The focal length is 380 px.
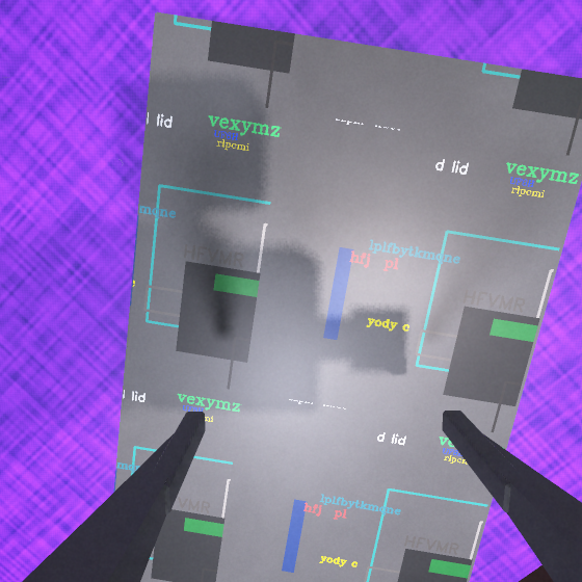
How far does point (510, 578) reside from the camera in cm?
18.6

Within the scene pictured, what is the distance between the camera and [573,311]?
0.16 metres

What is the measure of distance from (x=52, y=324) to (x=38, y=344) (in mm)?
12

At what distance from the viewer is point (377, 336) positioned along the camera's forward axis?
158 millimetres

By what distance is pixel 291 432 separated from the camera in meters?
0.17

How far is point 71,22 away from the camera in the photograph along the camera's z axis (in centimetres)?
15.1

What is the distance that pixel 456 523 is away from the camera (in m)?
0.17

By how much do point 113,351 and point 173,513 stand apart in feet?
0.26

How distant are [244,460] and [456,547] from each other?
104mm

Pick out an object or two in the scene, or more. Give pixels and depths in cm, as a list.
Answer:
- book (336, 295): 15.6 cm

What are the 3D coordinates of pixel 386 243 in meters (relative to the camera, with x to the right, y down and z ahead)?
(0.038, -0.019, 0.151)

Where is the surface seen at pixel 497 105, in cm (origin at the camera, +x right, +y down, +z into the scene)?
(7.6, -6.9, 14.1)

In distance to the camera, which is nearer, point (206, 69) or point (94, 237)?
point (206, 69)

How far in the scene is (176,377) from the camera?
0.539 ft

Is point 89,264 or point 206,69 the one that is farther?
point 89,264

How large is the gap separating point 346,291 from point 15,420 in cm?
16.7

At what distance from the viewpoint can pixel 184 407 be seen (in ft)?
0.55
